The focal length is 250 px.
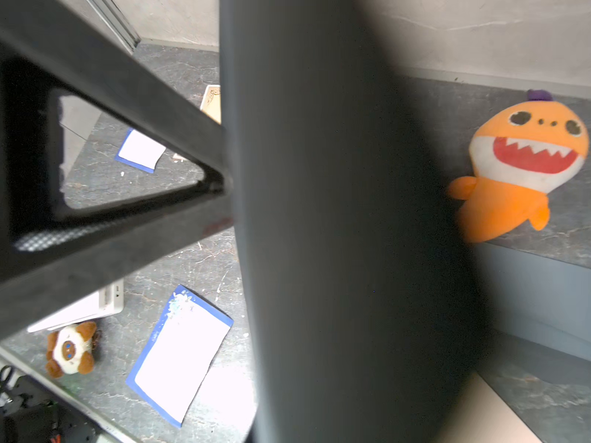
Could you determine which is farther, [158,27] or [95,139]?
[158,27]

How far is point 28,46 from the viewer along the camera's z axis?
0.142ft

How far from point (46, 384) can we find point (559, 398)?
782mm

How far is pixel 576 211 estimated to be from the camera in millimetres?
368

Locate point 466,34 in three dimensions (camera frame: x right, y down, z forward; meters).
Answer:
(0.282, -0.287, 0.414)

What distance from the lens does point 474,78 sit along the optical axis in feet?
1.49

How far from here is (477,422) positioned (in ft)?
1.05

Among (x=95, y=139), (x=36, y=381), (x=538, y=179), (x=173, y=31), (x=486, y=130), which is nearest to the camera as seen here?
(x=538, y=179)

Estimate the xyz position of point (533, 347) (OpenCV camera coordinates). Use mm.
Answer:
(314, 156, 333)

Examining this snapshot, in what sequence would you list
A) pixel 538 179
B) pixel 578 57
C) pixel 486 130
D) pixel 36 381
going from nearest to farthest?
pixel 538 179 < pixel 486 130 < pixel 578 57 < pixel 36 381

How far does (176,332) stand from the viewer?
0.42 meters

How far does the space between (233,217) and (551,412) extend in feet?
1.54

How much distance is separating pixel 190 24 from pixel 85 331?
24.96 inches

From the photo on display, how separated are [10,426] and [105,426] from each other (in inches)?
5.27

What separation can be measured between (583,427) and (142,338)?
62.7 cm

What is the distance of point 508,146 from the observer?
1.080 feet

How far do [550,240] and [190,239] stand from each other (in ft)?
1.62

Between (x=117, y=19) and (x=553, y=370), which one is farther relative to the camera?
(x=117, y=19)

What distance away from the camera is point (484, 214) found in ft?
1.13

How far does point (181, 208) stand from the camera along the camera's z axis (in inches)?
2.61

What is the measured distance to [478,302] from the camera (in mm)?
356

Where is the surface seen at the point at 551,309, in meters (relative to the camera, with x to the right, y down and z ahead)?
(0.345, 0.112, 0.341)

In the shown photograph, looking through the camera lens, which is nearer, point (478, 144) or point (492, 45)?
point (478, 144)
